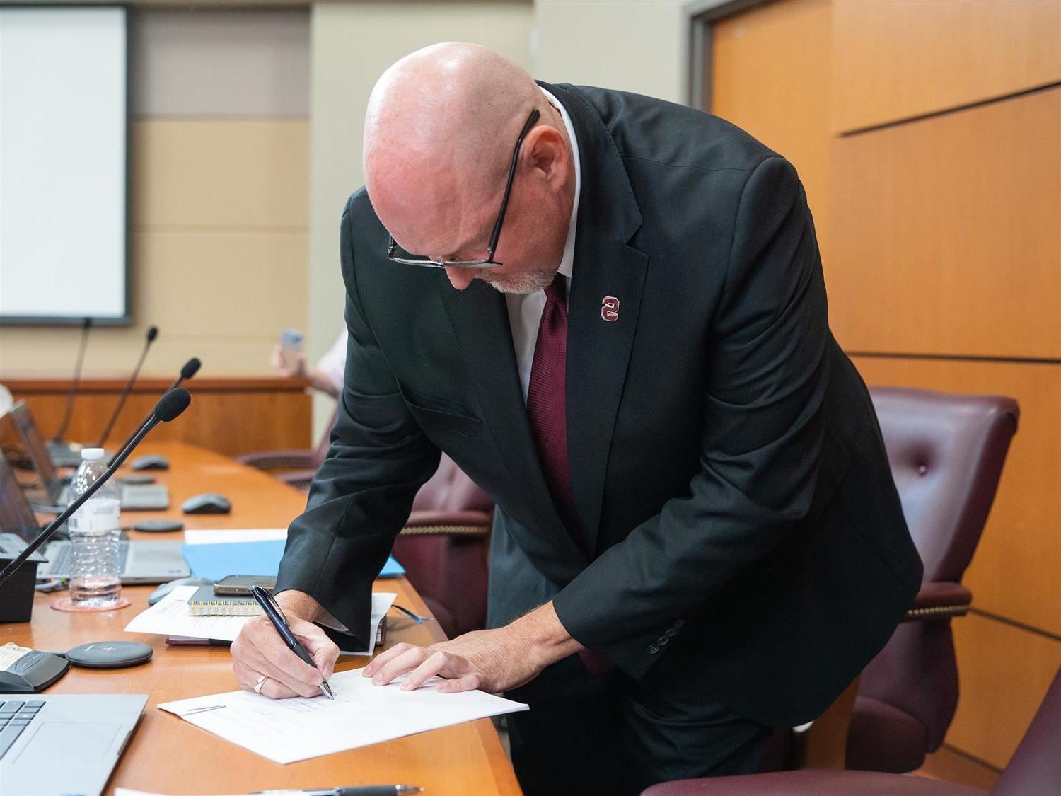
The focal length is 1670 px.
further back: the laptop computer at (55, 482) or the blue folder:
laptop computer
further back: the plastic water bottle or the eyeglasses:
plastic water bottle
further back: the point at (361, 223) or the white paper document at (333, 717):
point at (361, 223)
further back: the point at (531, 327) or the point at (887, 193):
point at (887, 193)
